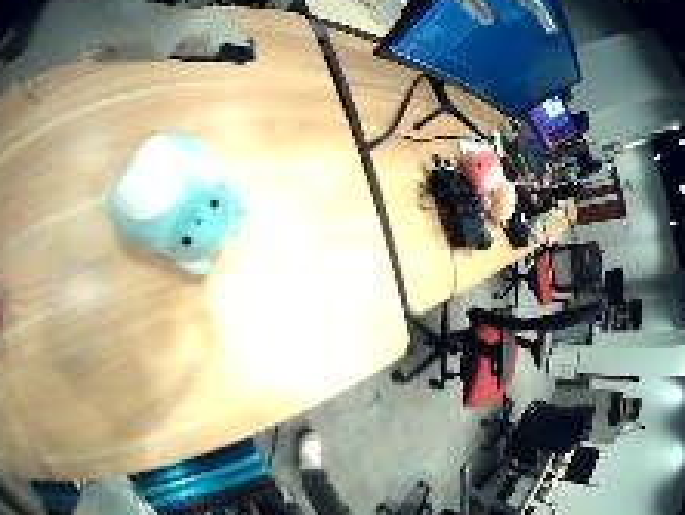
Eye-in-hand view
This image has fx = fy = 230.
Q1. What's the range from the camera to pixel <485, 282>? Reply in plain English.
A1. 73.6 in from the camera.

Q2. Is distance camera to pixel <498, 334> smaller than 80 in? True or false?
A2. True.

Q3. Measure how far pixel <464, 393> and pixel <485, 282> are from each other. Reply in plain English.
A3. They're about 50.8 in apart.

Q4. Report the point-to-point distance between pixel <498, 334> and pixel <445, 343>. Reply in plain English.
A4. Somewhere around 19.2 in.

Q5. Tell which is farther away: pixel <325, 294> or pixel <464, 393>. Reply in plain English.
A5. Pixel <464, 393> is further away.

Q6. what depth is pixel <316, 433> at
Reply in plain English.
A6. About 36.9 in from the camera.

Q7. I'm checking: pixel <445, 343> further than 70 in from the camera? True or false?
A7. False.

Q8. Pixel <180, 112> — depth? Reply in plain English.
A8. Maybe 9.3 in.

